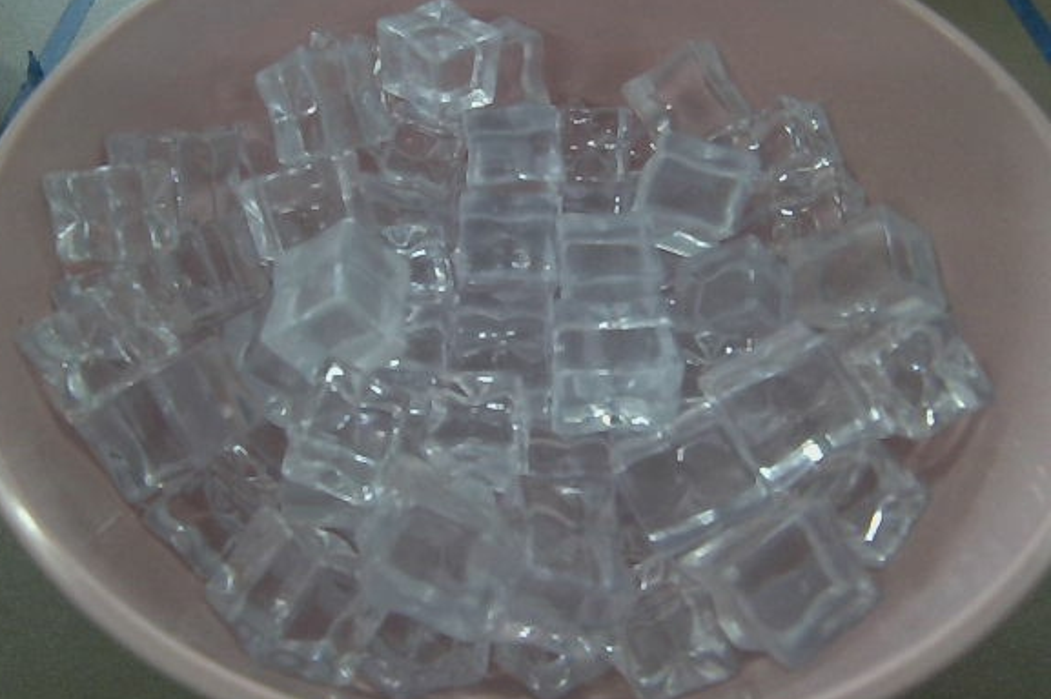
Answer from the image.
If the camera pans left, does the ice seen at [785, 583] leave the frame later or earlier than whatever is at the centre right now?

earlier

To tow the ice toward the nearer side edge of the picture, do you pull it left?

no

